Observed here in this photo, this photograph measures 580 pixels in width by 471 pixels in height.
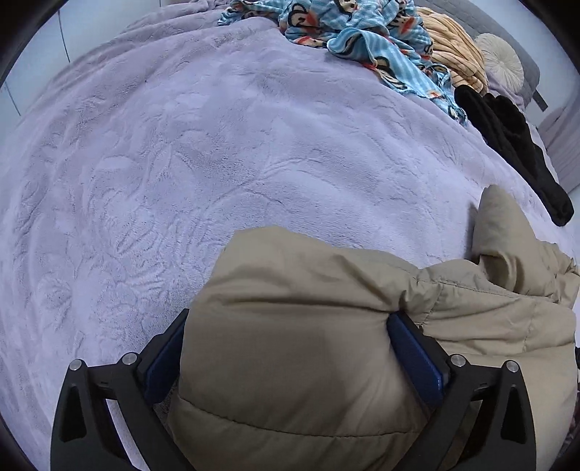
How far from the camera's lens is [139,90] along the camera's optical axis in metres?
0.153

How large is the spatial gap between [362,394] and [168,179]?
157 mm

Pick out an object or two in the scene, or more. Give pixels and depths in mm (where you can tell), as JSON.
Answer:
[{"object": "tan puffer jacket", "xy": [308, 326], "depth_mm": 94}, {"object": "round cushion", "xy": [500, 61]}, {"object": "lilac bedspread", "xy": [181, 163], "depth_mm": 124}, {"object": "striped orange cloth", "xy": [452, 47]}]

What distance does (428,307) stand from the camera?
103mm

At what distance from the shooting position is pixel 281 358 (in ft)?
0.284

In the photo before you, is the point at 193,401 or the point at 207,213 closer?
the point at 193,401

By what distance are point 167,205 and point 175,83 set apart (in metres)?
0.165

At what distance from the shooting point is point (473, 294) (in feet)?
0.332

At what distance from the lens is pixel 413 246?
4.94 inches

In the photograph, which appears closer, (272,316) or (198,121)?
(272,316)

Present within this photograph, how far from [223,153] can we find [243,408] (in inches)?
5.61

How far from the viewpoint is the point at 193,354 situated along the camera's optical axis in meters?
0.083

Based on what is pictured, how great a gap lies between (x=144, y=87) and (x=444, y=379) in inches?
12.86

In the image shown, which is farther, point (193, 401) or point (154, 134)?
point (154, 134)

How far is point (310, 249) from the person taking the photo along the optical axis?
0.341ft

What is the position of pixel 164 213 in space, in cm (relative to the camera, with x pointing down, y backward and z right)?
(-1.9, -10.9, -7.1)

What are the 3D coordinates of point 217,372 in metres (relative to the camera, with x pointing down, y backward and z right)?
(0.053, -0.081, -0.032)

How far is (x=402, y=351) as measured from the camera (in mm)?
88
